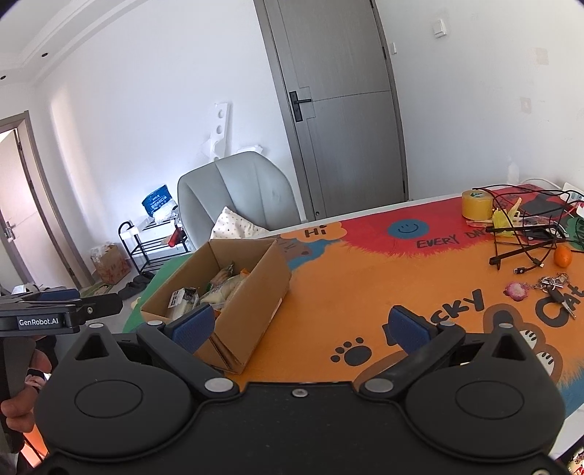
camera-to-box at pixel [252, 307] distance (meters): 0.361
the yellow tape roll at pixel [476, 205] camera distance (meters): 0.519
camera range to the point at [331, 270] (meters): 0.511
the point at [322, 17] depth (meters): 1.481
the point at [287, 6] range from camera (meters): 1.429
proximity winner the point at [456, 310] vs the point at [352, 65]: point at [456, 310]
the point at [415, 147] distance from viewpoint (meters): 1.720
